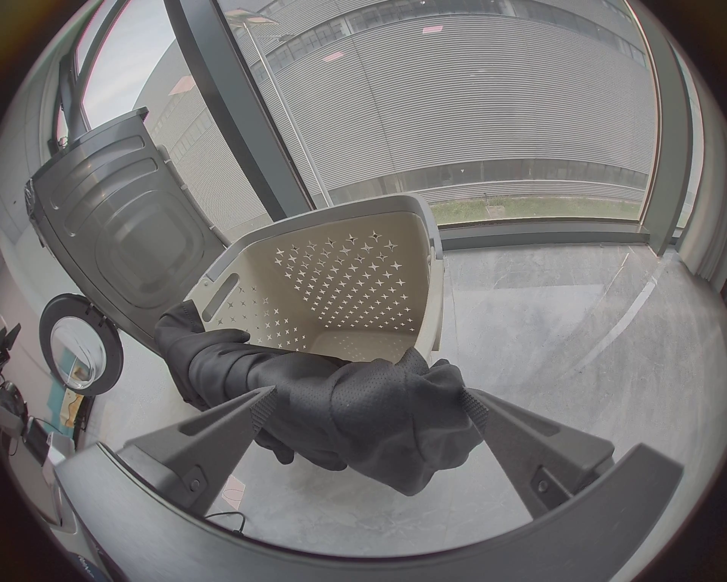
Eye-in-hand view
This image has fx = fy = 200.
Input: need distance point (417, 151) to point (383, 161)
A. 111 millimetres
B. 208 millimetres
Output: A.
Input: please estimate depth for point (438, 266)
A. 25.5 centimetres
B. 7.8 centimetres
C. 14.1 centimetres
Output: C.
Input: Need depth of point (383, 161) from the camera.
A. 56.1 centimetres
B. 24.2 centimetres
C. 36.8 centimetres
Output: A.
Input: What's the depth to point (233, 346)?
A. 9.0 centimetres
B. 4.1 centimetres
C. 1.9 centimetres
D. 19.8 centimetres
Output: D.
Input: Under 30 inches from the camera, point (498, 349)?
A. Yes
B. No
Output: A.
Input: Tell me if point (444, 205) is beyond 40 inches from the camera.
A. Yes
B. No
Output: B.
